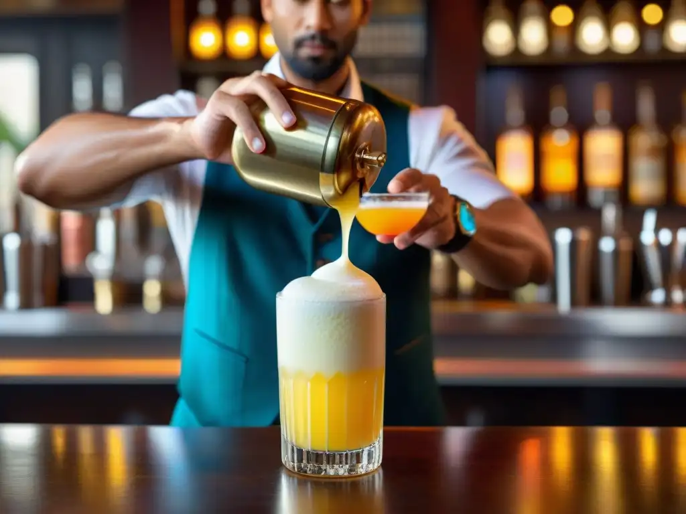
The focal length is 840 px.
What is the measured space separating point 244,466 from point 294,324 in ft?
0.52

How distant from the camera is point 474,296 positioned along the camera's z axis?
321 cm

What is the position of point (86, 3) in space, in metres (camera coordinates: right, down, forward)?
(-1.01, -1.01, 3.33)

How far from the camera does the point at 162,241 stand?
128 inches

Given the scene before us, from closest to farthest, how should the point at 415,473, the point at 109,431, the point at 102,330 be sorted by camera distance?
1. the point at 415,473
2. the point at 109,431
3. the point at 102,330

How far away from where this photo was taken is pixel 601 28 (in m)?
3.36

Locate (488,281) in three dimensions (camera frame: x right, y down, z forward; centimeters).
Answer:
(25, 4, 147)

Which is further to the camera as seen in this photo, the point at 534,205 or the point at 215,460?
the point at 534,205

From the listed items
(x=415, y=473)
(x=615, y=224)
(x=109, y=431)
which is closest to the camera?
(x=415, y=473)

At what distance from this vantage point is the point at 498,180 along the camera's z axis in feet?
5.20

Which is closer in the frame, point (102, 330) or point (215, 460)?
point (215, 460)

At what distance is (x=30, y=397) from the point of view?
2.53m

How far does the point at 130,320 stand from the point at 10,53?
5.58ft

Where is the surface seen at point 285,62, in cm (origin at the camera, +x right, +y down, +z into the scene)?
(-11, -36, 157)

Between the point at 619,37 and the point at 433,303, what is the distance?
4.60 feet

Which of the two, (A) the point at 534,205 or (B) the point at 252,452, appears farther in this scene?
(A) the point at 534,205

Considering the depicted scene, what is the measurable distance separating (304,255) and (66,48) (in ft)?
8.40

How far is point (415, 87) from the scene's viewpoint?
11.4 feet

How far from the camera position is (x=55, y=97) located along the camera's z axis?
3.63 meters

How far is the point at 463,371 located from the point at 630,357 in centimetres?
52

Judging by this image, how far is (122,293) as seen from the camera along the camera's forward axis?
9.23 feet

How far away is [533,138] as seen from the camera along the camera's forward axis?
3.52m

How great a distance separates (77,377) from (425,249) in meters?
1.40
